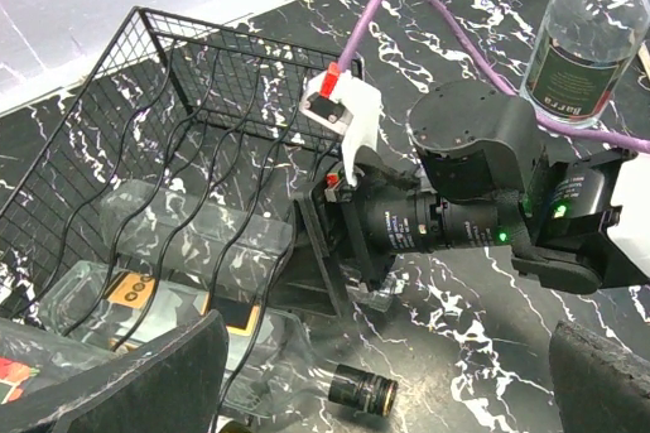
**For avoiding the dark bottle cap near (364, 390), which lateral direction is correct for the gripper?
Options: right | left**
right

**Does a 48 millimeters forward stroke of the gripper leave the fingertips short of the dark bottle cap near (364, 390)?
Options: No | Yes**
Yes

